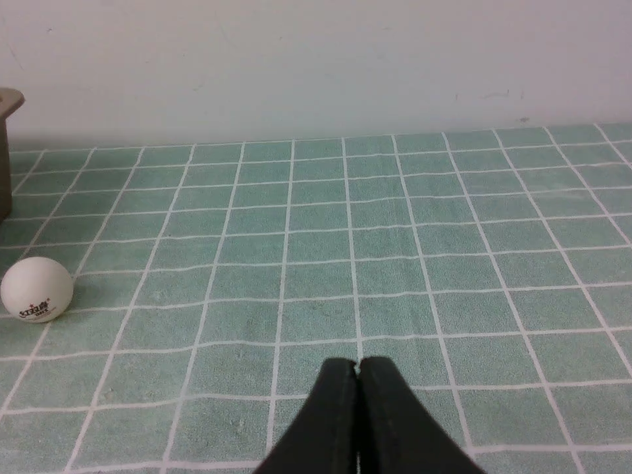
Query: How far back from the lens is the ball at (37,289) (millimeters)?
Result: 351 millimeters
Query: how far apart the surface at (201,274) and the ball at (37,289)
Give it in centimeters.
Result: 9.9 centimeters
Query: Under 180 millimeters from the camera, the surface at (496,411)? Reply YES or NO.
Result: NO
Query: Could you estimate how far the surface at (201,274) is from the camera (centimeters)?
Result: 40.1 centimeters
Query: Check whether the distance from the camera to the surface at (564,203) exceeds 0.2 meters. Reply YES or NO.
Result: YES
